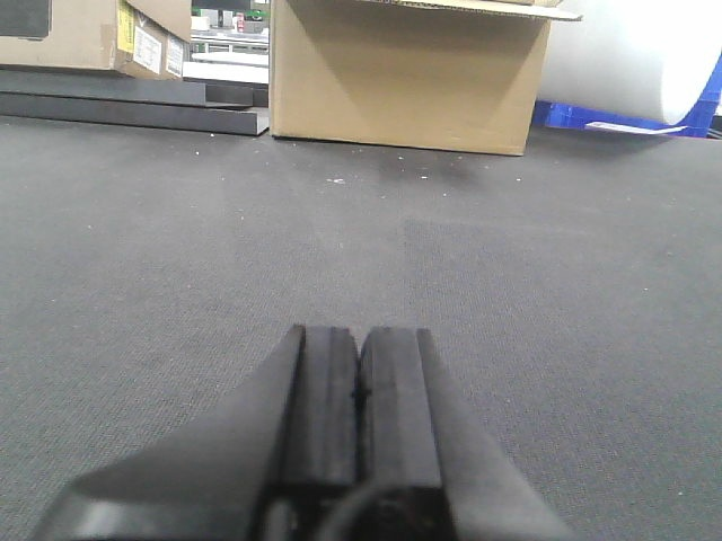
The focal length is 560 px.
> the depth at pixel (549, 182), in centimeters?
Around 82.1 centimeters.
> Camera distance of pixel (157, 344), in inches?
14.1 inches from the camera.
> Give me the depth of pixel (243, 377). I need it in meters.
I'd estimate 0.332 meters.
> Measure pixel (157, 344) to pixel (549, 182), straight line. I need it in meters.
I'd say 0.643 meters.
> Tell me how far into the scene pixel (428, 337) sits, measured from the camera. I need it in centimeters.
11.3 centimeters, roughly.
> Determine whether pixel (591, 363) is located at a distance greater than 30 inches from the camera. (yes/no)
no
